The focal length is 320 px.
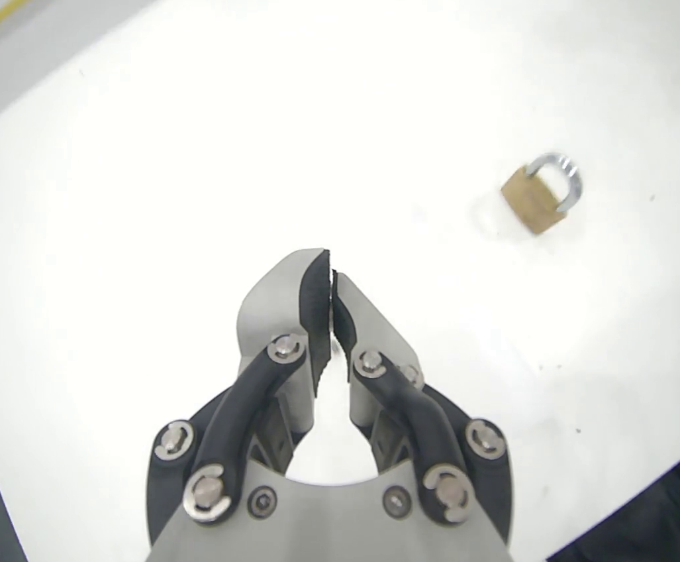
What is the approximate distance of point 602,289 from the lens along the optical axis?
22.2 cm

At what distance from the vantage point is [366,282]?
237mm

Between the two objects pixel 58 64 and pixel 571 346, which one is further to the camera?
pixel 58 64

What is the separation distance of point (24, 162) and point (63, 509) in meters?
0.312

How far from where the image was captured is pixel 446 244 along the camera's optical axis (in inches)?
9.32

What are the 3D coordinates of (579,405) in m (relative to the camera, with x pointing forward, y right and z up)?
(0.210, 0.165, -0.086)

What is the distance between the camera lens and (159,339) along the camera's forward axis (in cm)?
24.4

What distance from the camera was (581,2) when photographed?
0.262 metres

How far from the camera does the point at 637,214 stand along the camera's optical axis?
0.748 ft

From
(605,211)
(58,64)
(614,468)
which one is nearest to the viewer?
(614,468)

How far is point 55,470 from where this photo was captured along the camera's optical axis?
0.763ft

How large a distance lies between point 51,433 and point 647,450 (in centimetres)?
44.4

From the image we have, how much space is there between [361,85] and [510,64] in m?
0.128

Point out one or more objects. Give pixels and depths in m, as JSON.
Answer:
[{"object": "lock", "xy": [540, 193], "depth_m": 0.204}, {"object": "counter", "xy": [204, 144], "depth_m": 0.270}]

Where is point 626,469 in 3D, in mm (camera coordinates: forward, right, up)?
(199, 194, -127)

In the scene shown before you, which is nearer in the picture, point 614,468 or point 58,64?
point 614,468

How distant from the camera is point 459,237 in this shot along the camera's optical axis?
0.777 ft

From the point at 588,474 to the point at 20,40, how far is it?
1.994 metres
